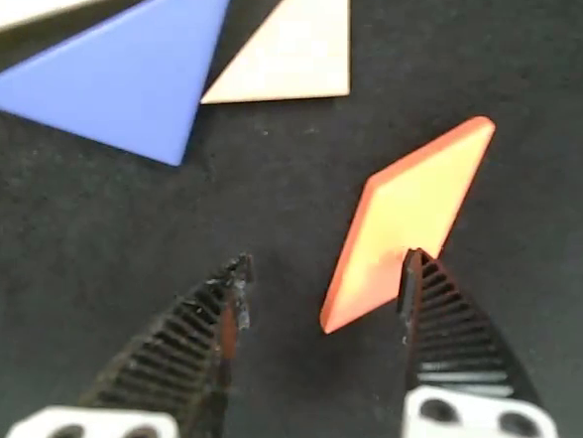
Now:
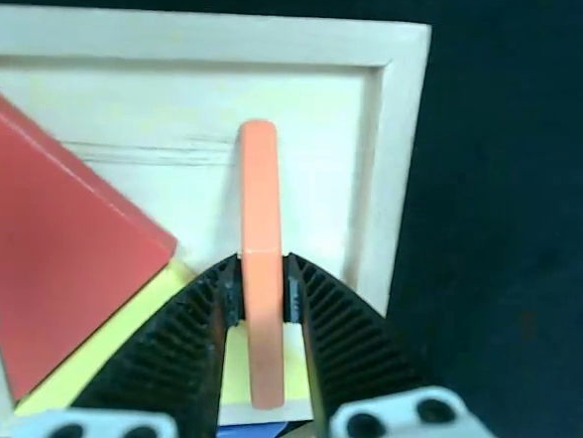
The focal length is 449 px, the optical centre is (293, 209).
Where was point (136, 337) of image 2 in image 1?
on the gripper
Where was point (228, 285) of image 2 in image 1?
on the gripper
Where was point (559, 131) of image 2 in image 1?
out of view
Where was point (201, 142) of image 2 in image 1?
out of view
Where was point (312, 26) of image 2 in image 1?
out of view
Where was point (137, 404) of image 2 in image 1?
on the gripper
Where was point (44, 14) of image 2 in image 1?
out of view
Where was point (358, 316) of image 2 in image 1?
on the gripper
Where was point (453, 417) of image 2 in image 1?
on the gripper
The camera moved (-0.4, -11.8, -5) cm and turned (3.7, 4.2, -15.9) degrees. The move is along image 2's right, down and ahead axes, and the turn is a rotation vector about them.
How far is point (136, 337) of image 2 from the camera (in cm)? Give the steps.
Match in image 1: it moves with the camera, so can't triangulate
Estimated depth ≈ 9.5 cm
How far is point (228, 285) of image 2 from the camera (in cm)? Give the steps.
Match in image 1: it moves with the camera, so can't triangulate
Estimated depth ≈ 11.5 cm
